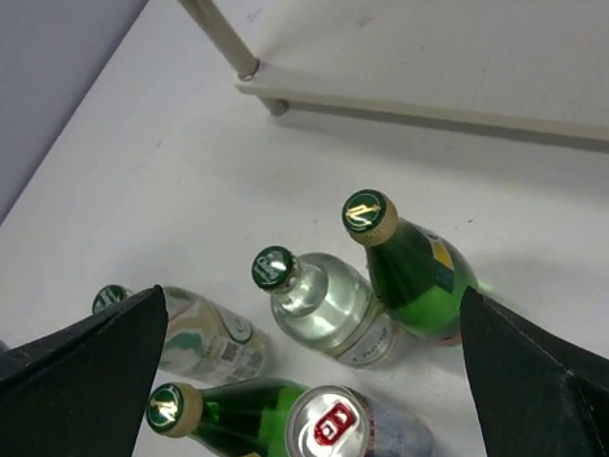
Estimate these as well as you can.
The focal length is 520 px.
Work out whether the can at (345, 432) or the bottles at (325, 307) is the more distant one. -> bottles
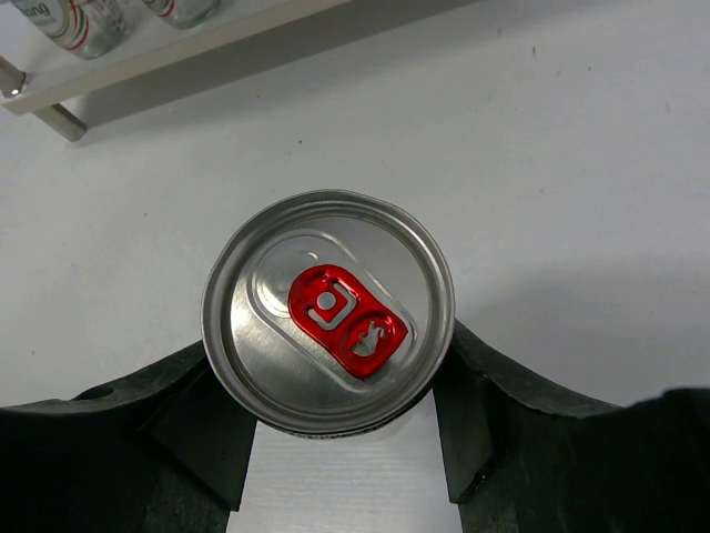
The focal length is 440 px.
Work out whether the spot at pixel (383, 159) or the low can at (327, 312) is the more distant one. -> spot at pixel (383, 159)
